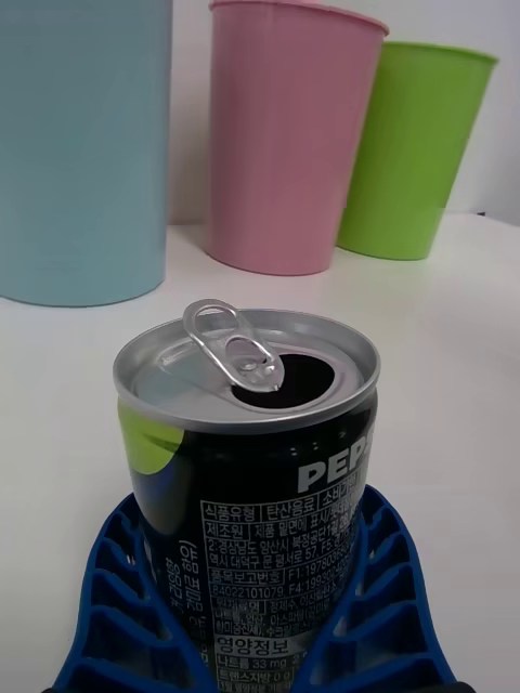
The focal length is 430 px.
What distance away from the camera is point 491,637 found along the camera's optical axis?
5.89 inches

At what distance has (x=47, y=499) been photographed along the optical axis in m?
0.177

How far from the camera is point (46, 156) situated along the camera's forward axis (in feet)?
0.892

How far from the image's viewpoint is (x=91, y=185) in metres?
0.290

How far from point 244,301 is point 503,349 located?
221mm

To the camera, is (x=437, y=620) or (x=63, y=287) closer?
(x=437, y=620)

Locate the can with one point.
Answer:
[249,454]

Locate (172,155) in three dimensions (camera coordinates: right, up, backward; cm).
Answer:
(-10.5, 23.7, -52.0)

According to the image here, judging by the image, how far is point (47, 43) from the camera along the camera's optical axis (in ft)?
0.790

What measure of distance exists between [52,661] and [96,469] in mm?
78

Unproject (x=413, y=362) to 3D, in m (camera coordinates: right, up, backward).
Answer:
(0.115, -0.010, -0.316)

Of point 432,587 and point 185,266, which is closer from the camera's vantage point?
point 432,587

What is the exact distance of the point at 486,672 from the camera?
0.140 metres

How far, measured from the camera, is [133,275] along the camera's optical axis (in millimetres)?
343

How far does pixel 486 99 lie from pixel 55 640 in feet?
3.045

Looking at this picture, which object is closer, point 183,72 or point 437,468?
point 437,468

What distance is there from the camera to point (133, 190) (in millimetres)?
310

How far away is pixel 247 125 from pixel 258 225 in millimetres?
90
